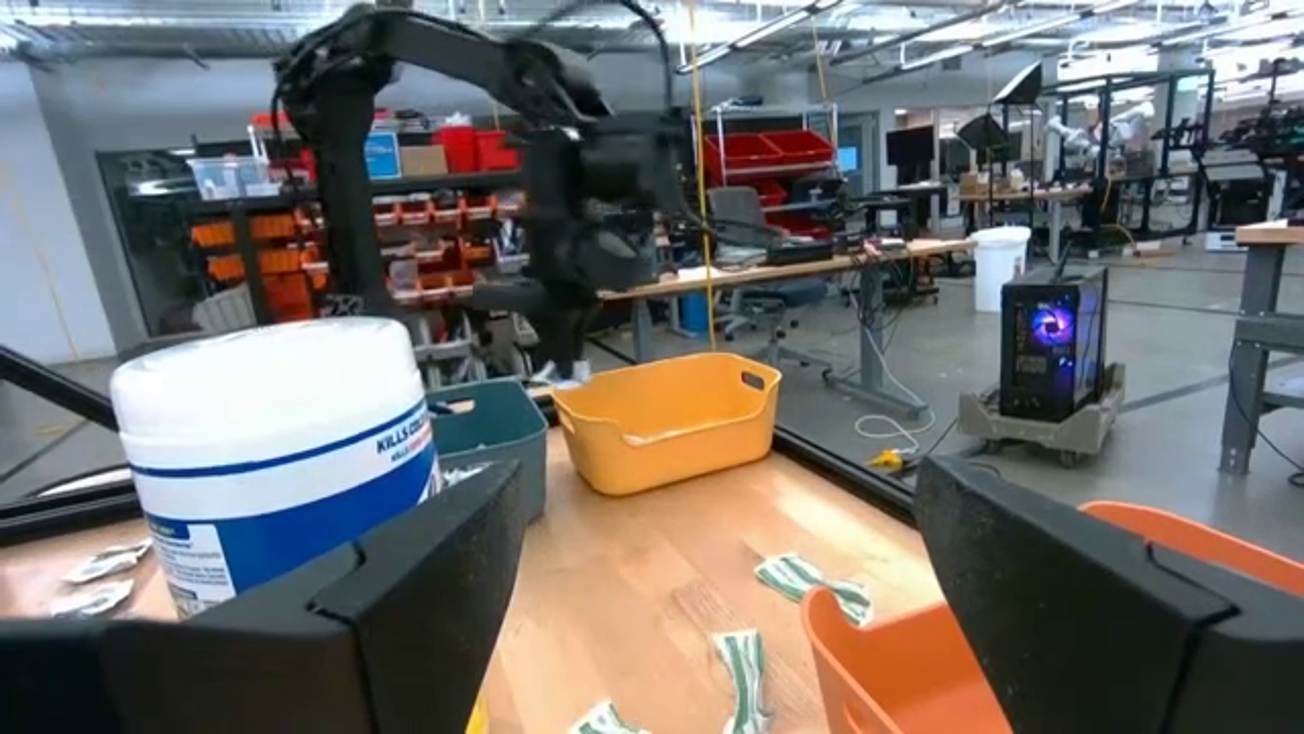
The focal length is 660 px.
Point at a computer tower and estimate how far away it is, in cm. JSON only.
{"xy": [1052, 312], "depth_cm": 225.2}
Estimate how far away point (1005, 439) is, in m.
2.53
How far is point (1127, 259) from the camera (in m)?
5.08
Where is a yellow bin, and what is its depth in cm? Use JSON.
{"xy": [644, 449], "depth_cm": 56.5}
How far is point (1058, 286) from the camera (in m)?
2.22
